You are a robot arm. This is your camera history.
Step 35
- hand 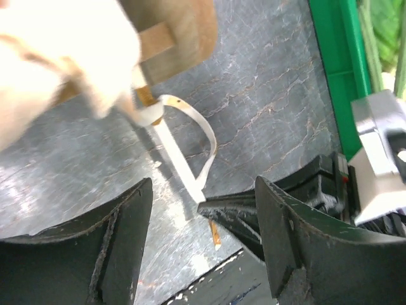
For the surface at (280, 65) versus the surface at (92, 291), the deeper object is the surface at (280, 65).
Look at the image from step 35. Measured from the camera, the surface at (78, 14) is 9.0 centimeters away.
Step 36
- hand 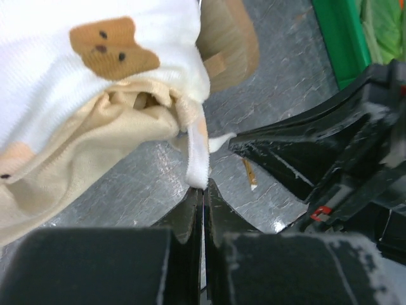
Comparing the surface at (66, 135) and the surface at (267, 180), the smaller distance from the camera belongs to the surface at (66, 135).
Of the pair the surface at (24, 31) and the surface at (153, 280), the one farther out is the surface at (24, 31).
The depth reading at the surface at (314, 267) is 3.1 centimeters.
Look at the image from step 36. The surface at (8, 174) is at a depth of 10.3 centimeters.
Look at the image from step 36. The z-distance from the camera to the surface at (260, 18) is 33.4 centimeters.
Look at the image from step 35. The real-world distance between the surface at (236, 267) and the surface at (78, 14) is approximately 31.7 centimeters.
